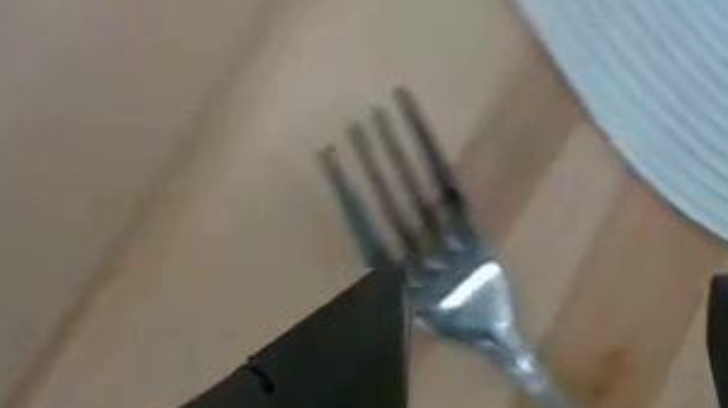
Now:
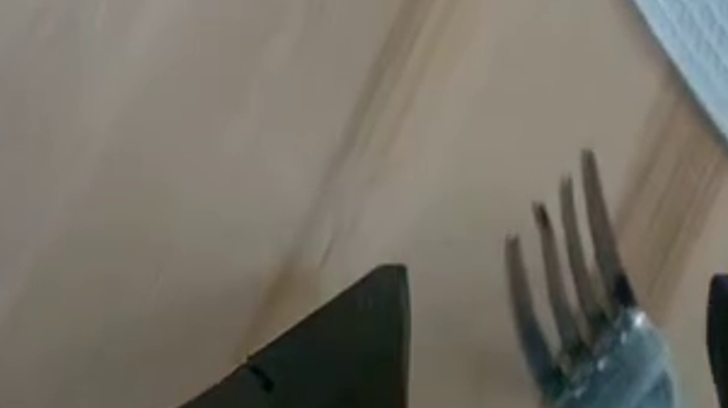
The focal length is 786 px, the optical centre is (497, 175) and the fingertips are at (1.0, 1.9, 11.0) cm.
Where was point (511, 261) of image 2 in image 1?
[330, 170]
